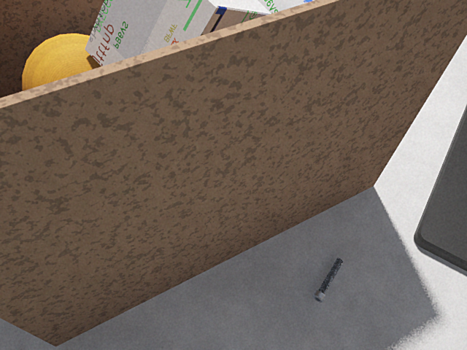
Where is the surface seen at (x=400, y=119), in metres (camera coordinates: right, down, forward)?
(0.120, -0.040, 0.276)

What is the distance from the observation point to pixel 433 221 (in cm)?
33.4

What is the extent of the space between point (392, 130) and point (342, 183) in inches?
2.31

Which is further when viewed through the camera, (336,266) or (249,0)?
(336,266)

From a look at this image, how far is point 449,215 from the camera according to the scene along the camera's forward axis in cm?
33.7

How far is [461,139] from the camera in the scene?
1.266 ft

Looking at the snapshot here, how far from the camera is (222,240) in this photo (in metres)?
0.28

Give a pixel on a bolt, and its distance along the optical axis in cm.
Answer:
(327,281), 30.7 cm

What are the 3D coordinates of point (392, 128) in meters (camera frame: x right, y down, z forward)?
(0.116, -0.034, 0.281)

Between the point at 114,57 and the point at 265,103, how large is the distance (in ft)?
0.37

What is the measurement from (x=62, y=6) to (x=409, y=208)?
13.36 inches

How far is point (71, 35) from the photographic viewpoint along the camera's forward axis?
0.26 m

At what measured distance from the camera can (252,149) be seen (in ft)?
0.68

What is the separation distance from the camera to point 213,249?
28.9 centimetres

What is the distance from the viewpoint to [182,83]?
14.5 cm

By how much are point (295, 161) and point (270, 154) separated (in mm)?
30

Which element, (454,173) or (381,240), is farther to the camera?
(454,173)

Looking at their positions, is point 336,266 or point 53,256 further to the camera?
point 336,266
